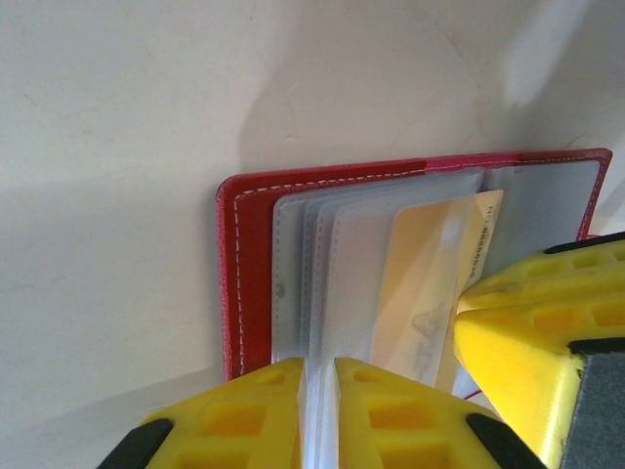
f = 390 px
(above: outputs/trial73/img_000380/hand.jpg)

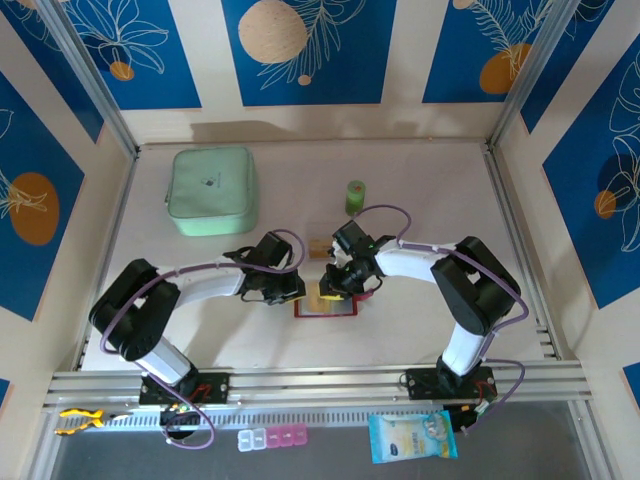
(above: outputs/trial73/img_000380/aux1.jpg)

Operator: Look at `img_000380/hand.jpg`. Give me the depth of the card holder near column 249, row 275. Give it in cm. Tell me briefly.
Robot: About 8.4 cm.
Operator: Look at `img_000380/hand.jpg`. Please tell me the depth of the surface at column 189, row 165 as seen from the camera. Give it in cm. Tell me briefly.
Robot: About 7.4 cm from the camera.
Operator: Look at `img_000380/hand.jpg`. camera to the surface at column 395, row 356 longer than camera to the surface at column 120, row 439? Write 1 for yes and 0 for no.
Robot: 1
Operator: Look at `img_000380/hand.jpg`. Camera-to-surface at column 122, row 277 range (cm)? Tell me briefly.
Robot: Roughly 7.4 cm.
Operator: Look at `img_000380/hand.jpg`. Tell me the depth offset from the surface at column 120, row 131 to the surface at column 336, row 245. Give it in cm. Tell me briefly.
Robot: by 2.2 cm
